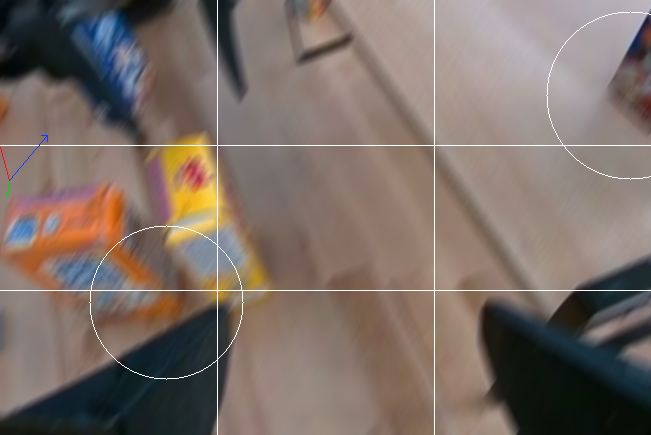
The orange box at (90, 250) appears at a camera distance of 28.3 cm.
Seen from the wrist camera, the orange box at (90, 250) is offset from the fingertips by 15.6 cm left.
